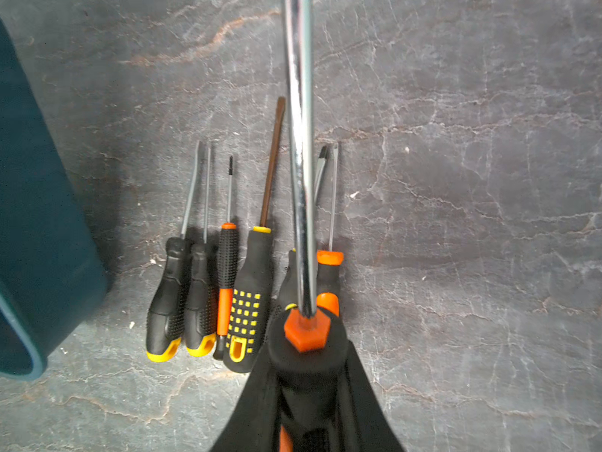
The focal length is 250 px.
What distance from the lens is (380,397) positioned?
0.18 meters

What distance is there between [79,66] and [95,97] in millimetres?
36

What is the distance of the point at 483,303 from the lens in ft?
0.56

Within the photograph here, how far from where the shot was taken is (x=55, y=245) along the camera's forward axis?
0.16 meters

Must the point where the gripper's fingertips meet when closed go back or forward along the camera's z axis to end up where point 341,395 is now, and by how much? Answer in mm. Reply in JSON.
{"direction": "back", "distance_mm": 24}

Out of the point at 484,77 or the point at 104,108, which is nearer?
the point at 484,77

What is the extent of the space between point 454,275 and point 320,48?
0.19 metres

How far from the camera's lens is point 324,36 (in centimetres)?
19.4

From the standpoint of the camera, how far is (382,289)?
0.597ft

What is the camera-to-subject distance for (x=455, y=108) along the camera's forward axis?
0.17 m

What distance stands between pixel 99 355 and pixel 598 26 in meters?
0.44

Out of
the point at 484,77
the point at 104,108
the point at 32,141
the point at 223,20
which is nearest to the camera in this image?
the point at 32,141

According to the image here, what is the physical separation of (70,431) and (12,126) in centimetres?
24.4

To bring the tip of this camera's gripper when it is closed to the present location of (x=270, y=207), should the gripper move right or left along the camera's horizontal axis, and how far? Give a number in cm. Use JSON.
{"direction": "left", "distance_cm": 2.6}

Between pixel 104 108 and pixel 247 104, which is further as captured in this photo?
pixel 104 108

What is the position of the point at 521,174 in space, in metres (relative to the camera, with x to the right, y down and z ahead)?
(0.148, -0.033, 0.166)

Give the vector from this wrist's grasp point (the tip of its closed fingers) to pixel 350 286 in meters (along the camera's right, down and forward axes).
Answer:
(0.034, -0.008, 0.090)

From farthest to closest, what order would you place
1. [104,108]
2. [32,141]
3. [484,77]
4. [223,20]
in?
[104,108] > [223,20] > [484,77] > [32,141]

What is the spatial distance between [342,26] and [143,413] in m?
0.34

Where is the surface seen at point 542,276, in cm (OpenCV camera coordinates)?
(15.8, 3.1, 16.3)

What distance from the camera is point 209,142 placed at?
0.691 ft

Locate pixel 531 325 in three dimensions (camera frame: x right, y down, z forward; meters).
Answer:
(0.151, 0.061, 0.164)

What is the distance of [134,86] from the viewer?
226 millimetres

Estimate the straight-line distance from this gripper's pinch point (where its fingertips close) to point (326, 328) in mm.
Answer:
26

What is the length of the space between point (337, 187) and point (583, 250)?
0.16m

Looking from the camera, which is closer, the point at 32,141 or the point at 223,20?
the point at 32,141

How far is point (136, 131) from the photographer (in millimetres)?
225
